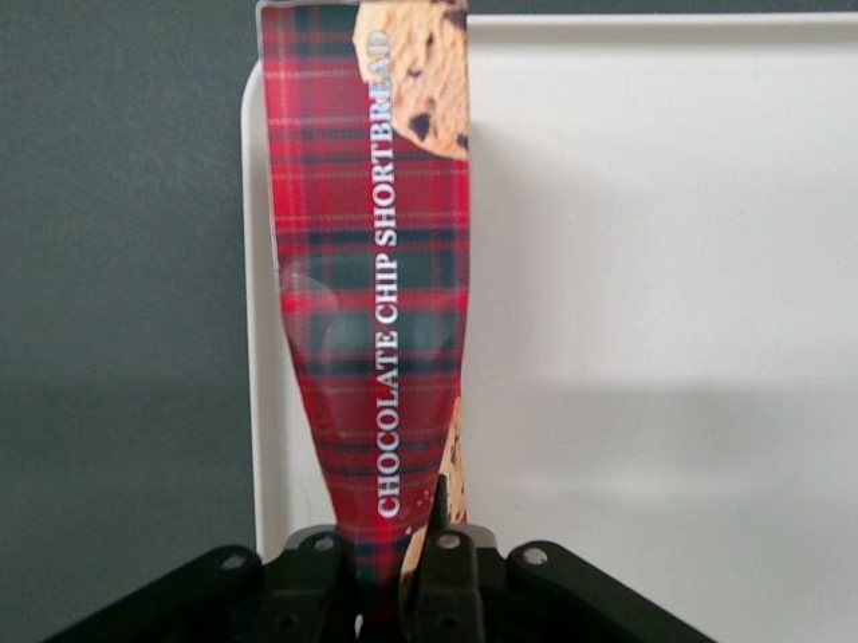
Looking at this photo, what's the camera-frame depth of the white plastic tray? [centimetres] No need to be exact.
20 cm.
